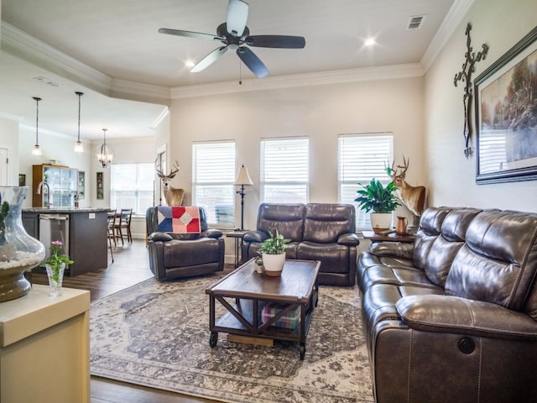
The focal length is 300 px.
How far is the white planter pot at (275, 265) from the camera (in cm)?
260.5
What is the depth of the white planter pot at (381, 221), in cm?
401.2
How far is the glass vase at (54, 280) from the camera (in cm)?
106.2
